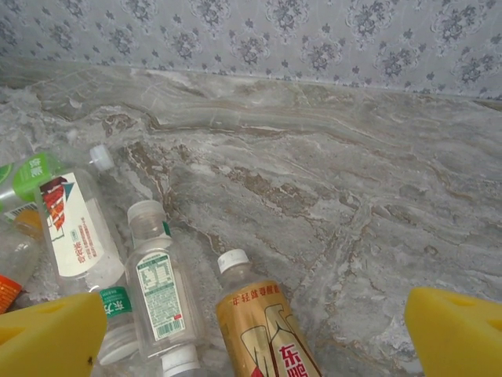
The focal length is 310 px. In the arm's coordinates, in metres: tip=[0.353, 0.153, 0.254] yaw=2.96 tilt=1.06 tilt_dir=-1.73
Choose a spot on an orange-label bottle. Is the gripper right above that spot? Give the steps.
Orange-label bottle: pixel (265, 343)
Spot straight below the gripper: (266, 364)
Error right in the image: about -0.001 m
Error up in the image: about 0.015 m
Image right, in the arm's axes = (cos(yaw), sin(yaw)) = (cos(2.96), sin(2.96)) = (-0.984, 0.181)
Image up, in the arm's axes = (-sin(yaw), cos(yaw)) = (-0.181, -0.984)
Move = error right * image right + error up * image up = -0.001 * (-0.984, 0.181) + 0.015 * (-0.181, -0.984) = (-0.002, -0.015) m
Goal = tip + move = (0.353, 0.153) + (-0.002, -0.015) = (0.351, 0.138) m
Distance to move = sqrt((-0.002)^2 + (-0.015)^2) = 0.015 m
Lined up (within 0.02 m)? 0.015 < 0.02, so yes
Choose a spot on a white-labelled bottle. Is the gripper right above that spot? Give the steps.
White-labelled bottle: pixel (168, 317)
Spot straight below the gripper: (266, 364)
Error right in the image: about -0.083 m
Error up in the image: about 0.037 m
Image right, in the arm's axes = (cos(yaw), sin(yaw)) = (cos(2.96), sin(2.96)) = (-0.984, 0.181)
Image up, in the arm's axes = (-sin(yaw), cos(yaw)) = (-0.181, -0.984)
Move = error right * image right + error up * image up = -0.083 * (-0.984, 0.181) + 0.037 * (-0.181, -0.984) = (0.075, -0.051) m
Goal = tip + move = (0.353, 0.153) + (0.075, -0.051) = (0.428, 0.102) m
Distance to move = sqrt(0.075^2 + (-0.051)^2) = 0.091 m
Lined up (within 0.02 m)? 0.091 >= 0.02, so no
